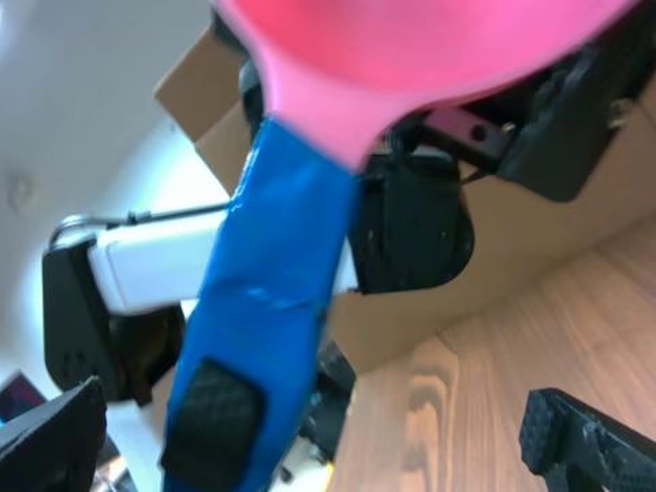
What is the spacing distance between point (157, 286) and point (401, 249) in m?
0.162

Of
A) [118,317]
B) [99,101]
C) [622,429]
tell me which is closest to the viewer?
[622,429]

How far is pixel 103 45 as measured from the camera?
115.66 inches

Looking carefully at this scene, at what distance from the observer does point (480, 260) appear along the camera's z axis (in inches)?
32.18

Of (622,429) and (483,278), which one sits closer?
(622,429)

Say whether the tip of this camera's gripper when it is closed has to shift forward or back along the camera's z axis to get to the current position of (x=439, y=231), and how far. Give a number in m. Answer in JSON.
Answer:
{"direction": "forward", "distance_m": 0.132}

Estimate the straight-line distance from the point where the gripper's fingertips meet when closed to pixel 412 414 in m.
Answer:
0.668

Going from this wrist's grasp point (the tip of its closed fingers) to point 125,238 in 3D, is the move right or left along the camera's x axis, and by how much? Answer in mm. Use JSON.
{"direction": "left", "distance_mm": 130}

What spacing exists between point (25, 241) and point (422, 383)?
366.4cm

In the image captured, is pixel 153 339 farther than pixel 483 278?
No

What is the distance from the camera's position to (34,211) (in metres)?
3.326

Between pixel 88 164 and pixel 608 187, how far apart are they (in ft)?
10.946

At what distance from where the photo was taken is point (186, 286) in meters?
0.287

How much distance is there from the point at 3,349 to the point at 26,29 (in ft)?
8.365

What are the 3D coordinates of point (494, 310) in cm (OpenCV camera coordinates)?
(30.1, 11.8, 80.8)

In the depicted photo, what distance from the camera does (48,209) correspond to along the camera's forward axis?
3.309 meters

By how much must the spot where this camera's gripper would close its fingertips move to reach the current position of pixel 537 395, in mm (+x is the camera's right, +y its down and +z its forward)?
(46, -3, -1)

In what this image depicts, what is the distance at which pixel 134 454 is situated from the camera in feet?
1.136

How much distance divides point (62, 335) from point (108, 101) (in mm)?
3232

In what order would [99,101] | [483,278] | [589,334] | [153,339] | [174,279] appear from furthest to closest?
[99,101], [483,278], [589,334], [153,339], [174,279]

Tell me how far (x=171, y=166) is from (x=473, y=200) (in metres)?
2.749

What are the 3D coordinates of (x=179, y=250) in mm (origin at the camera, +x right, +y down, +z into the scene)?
(-94, 3, 280)

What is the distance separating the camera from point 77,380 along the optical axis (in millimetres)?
308

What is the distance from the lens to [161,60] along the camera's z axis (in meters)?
2.927

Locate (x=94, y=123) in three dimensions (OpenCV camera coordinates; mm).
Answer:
(-1647, -864, 3090)

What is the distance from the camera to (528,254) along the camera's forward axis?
0.789 m

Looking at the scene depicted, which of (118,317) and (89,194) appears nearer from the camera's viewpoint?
(118,317)
